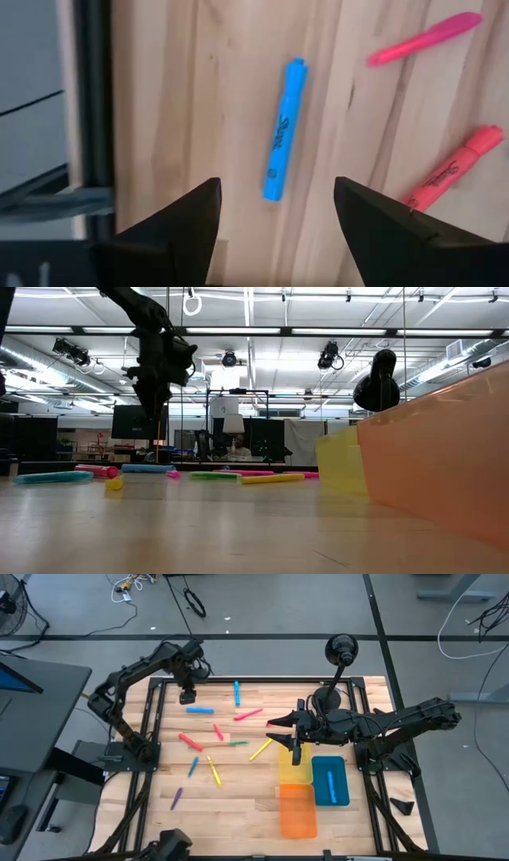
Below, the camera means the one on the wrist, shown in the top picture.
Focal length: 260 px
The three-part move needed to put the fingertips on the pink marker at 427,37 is 0.126 m right, 0.067 m up and 0.126 m forward.
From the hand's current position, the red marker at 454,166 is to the right.
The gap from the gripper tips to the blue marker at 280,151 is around 0.108 m.
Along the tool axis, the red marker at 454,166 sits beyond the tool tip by 0.113 m.
